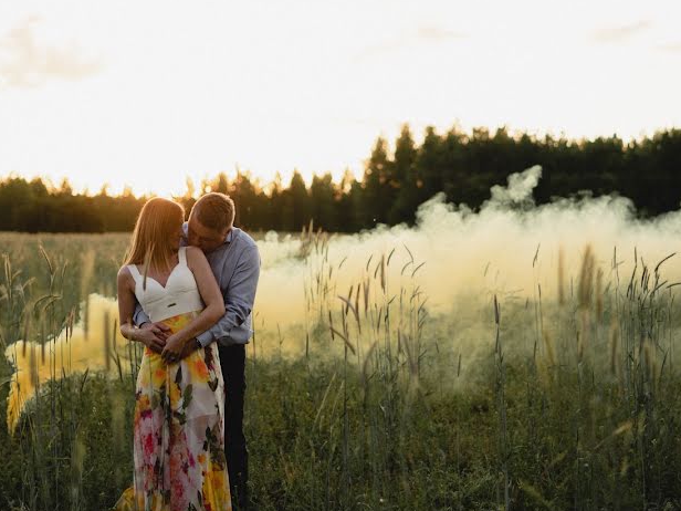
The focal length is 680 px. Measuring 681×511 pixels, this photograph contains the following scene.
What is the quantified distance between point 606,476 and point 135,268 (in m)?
2.75

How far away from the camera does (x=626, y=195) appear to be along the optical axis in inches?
1209

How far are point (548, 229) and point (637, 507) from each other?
28.2 feet

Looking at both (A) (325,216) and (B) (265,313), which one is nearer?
(B) (265,313)

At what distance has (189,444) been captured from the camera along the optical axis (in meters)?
3.97

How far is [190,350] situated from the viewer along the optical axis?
13.1ft

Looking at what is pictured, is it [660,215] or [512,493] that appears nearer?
[512,493]

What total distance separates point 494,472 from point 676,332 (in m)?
5.53

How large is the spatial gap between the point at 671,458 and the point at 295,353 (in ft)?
14.8

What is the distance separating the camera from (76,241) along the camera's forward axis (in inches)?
1154

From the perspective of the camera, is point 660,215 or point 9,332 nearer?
point 9,332

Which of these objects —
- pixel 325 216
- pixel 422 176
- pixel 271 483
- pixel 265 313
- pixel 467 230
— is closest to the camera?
pixel 271 483

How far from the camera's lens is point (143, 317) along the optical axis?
4138 millimetres

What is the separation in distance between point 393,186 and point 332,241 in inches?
1263

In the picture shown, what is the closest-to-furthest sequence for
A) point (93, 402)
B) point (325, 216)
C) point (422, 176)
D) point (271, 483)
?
point (271, 483) → point (93, 402) → point (422, 176) → point (325, 216)

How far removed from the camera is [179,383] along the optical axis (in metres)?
3.99

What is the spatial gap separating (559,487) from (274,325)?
4958 millimetres

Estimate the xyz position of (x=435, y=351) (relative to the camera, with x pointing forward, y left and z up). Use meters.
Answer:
(7.98, -1.11, -1.12)

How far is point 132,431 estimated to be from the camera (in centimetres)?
536

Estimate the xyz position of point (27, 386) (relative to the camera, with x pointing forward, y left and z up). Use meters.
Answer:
(4.99, 2.28, -0.95)

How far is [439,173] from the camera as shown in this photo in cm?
3590

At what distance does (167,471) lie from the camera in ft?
13.1

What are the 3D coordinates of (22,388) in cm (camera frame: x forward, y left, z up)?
(458, 212, -89)
